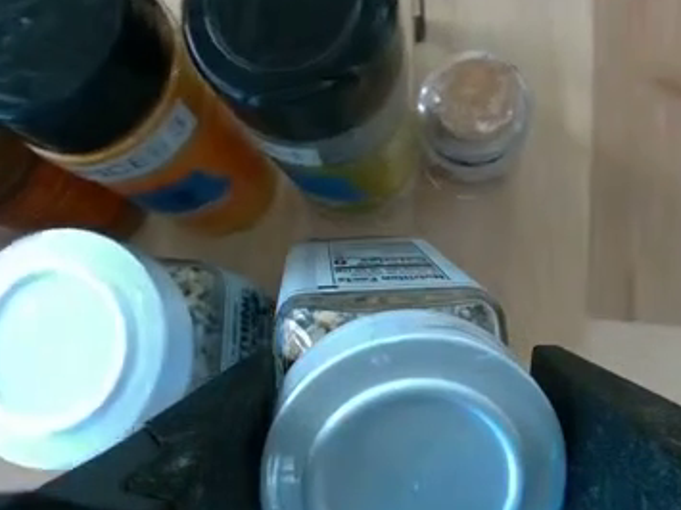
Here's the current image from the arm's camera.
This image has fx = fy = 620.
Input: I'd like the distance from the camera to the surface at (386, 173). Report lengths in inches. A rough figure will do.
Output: about 7 in
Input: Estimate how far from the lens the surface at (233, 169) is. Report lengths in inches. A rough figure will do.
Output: about 7 in
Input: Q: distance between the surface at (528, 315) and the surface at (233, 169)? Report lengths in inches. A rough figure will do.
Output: about 5 in
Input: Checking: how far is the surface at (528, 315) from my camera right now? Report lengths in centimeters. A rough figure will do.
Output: about 25 cm
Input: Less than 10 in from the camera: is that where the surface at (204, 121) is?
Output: yes
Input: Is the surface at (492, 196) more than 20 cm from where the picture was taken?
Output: yes
